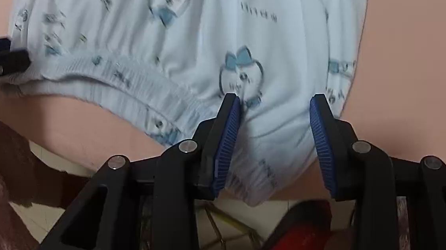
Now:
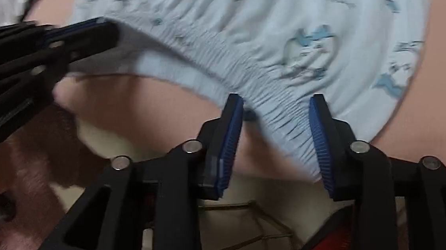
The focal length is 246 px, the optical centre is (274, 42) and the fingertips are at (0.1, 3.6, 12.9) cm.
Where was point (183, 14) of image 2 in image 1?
[103, 35]
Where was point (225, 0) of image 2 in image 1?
[146, 18]
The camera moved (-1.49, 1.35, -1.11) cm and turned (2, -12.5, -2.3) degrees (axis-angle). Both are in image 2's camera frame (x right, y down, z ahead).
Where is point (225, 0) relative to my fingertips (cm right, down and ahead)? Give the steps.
Same point in image 1: (146, 18)
Lens distortion: too large to triangulate
Estimated depth ≈ 16.0 cm
Right of the camera = (x - centre x) × depth / focal length = (225 - 274) × 16.0 / 246 = -3.2 cm
Down from the camera = (y - centre y) × depth / focal length = (0 - 42) × 16.0 / 246 = -2.7 cm
Offset = (right, down, depth) - fingertips = (-3.2, -2.7, 16.0) - (0.1, 3.6, 12.9) = (-3.3, -6.3, 3.1) cm
If I closed now, would that point be between the fingertips? no
